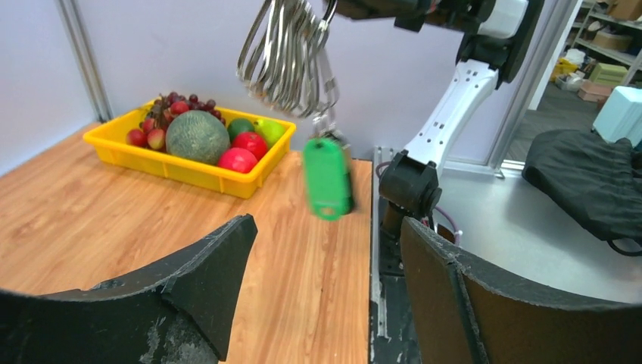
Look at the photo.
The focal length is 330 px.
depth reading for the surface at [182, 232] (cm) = 54.1
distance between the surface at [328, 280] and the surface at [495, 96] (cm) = 55.6
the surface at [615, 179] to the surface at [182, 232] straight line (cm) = 82.2
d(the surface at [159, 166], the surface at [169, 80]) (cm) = 28.7
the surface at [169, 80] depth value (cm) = 80.5
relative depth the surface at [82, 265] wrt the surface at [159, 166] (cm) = -16.5
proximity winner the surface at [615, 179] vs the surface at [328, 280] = surface at [328, 280]
